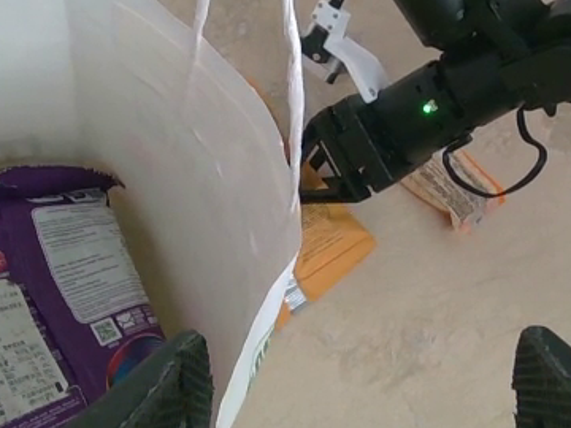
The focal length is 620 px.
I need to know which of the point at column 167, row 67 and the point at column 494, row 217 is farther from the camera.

Between the point at column 494, row 217 and the point at column 167, row 67, the one that lies farther from the camera is the point at column 494, row 217.

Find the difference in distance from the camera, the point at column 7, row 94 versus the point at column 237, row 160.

The depth of the point at column 7, row 94 minus the depth of the point at column 237, row 160 comes out to 5 cm.

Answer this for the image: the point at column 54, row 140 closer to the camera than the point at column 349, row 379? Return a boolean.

True

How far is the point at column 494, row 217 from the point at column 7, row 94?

distance from the point at column 494, row 217 to the point at column 7, row 94 is roughly 41 cm

